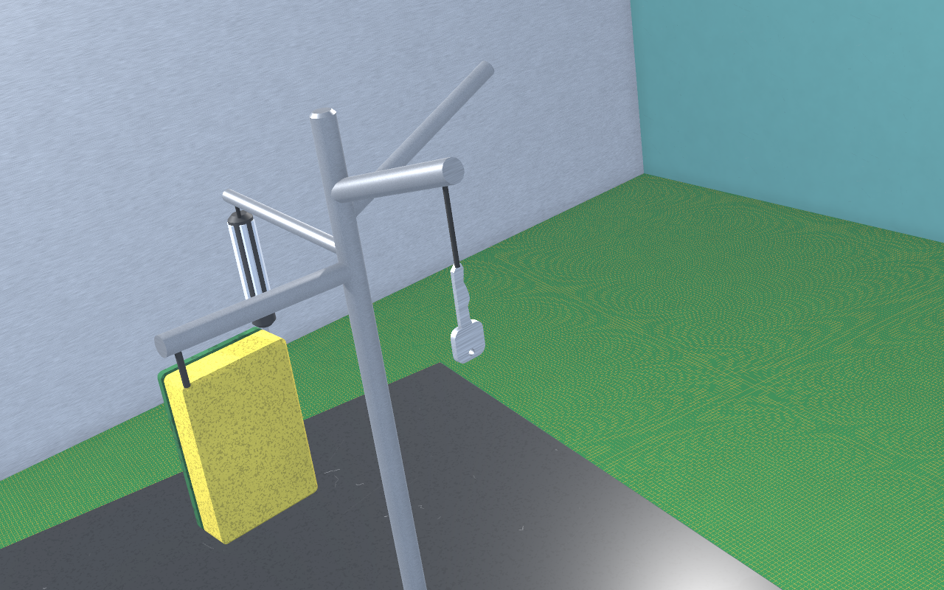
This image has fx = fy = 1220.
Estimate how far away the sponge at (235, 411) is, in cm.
68.7
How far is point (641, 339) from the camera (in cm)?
308.7
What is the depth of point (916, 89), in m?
3.23
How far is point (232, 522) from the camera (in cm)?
66.0
